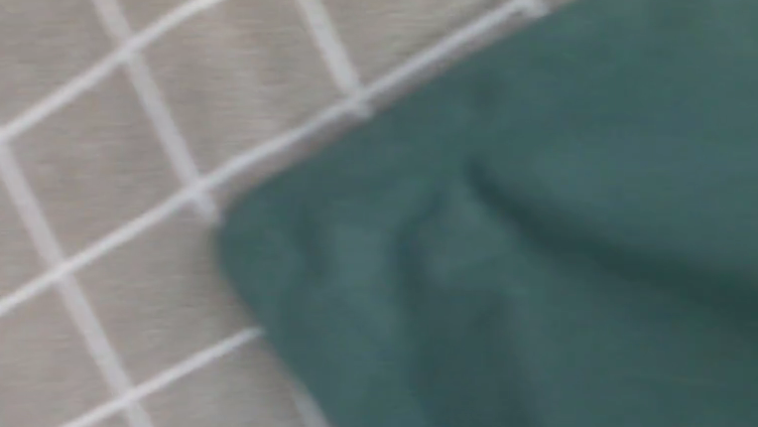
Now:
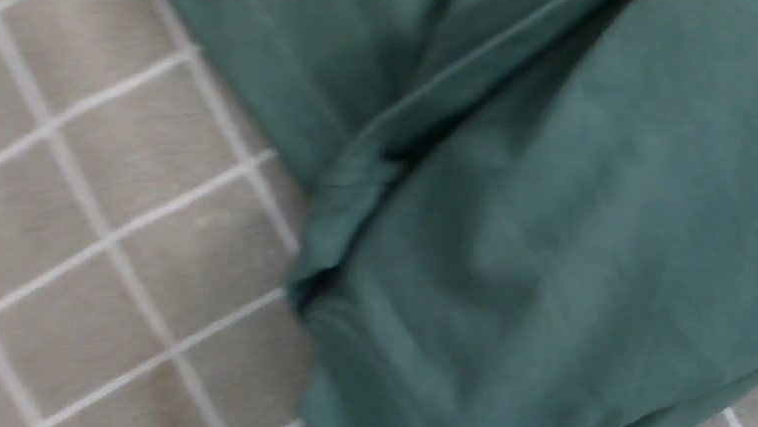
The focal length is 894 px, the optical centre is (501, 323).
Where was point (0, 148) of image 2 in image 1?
out of view
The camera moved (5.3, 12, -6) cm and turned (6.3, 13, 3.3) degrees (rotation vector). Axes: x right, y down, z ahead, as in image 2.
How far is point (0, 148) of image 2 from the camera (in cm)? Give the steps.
In image 1: out of view, so can't triangulate
Depth by eye ≈ 27.8 cm
